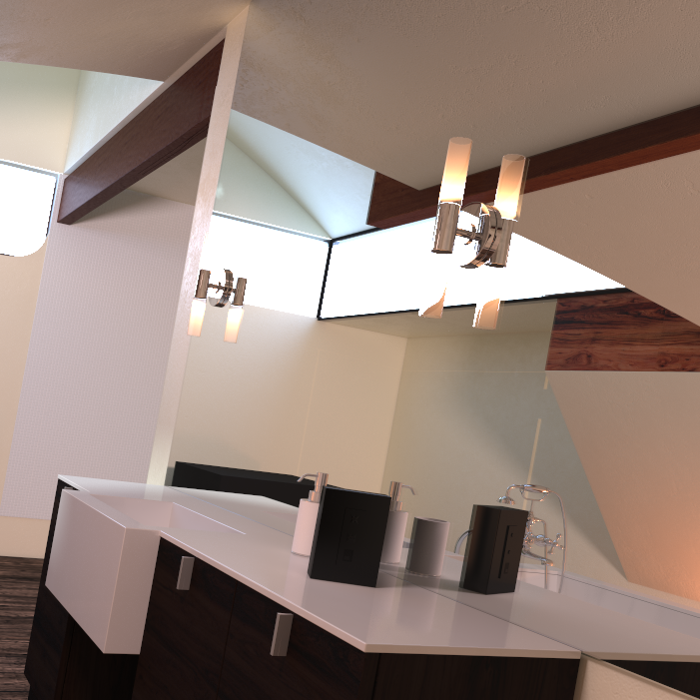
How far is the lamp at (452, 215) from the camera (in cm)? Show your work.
Endpoints: (469, 138), (436, 318)
True size ≈ 33.8 cm
Size in the image = sqrt((469 - 436)^2 + (318 - 138)^2) = 183 px
Focal length ≈ 880 px
Depth = focal length * true size / size in the image = 880 * 33.8 / 183 = 162.5 cm
